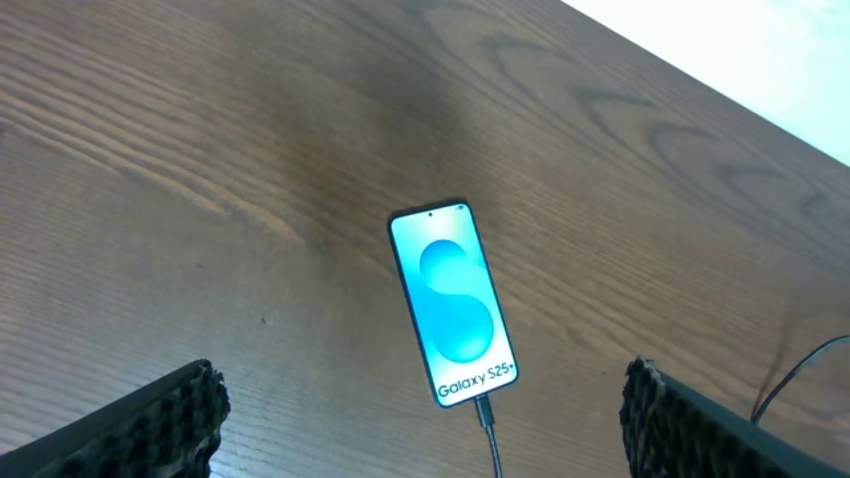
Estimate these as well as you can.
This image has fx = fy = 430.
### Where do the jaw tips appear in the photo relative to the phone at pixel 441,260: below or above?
Below.

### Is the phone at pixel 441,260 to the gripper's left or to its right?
Right.

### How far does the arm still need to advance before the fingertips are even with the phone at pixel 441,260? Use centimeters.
24.5 cm.

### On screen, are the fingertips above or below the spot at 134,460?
Above.

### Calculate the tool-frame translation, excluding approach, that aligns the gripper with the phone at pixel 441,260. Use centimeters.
1.1 cm to the right, 10.2 cm down.

